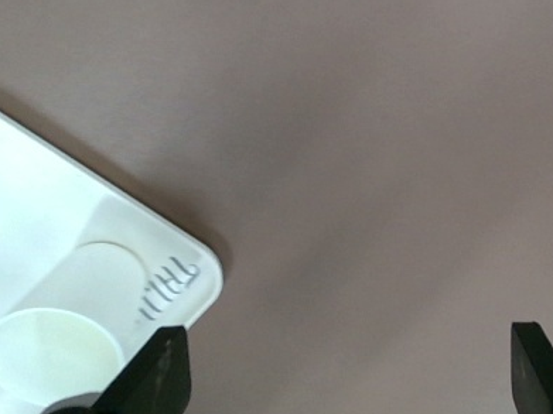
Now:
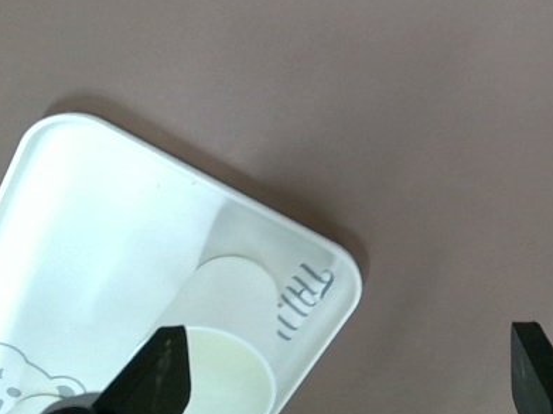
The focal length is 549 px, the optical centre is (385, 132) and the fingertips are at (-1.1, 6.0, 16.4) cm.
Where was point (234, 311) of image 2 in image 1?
[102, 291]
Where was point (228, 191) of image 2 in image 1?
[109, 188]
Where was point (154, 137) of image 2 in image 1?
[44, 131]
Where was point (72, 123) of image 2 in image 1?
out of view
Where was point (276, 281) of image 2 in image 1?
[145, 269]
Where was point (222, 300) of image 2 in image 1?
[93, 280]
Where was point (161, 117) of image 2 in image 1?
[53, 114]
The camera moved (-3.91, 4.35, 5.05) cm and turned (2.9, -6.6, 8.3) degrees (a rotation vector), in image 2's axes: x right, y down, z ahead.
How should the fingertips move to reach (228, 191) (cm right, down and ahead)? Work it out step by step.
Same point in image 1: (109, 188)
Lens distortion: small
Without the rotation = (109, 188) rotated by (-2.9, 6.6, -8.3) degrees = (194, 246)
Disparity in y = 246 − 191 = 55 px
Pixels from centre = 246 − 132 = 114 px
Depth = (focal length × move down − pixels from centre × move ahead) / disparity = (549 × 4.35 − 114 × 5.05) / 55 = (2388.15 − 575.7) / 55 = 1812.45 / 55 = 33.0 cm
Right of the camera = (x − centre x) × depth / focal length = (228 − 385) × 33.0 / 549 = -9.4 cm
Down from the camera = (y − centre y) × depth / focal length = (191 − 132) × 33.0 / 549 = 3.5 cm
From the fingertips = (right, down, depth) − fingertips = (-9.4, 3.5, 33.0) − (-1.1, 6.0, 16.4) = (-8.3, -2.5, 16.6) cm
Between the fingers? no
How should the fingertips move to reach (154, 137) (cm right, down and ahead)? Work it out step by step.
Same point in image 1: (44, 131)
Lens distortion: small
Without the rotation = (44, 131) rotated by (-2.9, 6.6, -8.3) degrees = (130, 200)
Disparity in y = 200 − 137 = 63 px
Pixels from centre = 200 − 132 = 68 px
Depth = (focal length × move down − pixels from centre × move ahead) / disparity = (549 × 4.35 − 68 × 5.05) / 63 = (2388.15 − 343.4) / 63 = 2044.75 / 63 = 32.5 cm
Right of the camera = (x − centre x) × depth / focal length = (154 − 385) × 32.5 / 549 = -13.7 cm
Down from the camera = (y − centre y) × depth / focal length = (137 − 132) × 32.5 / 549 = 0.3 cm
From the fingertips = (right, down, depth) − fingertips = (-13.7, 0.3, 32.5) − (-1.1, 6.0, 16.4) = (-12.6, -5.7, 16.1) cm
Between the fingers? no
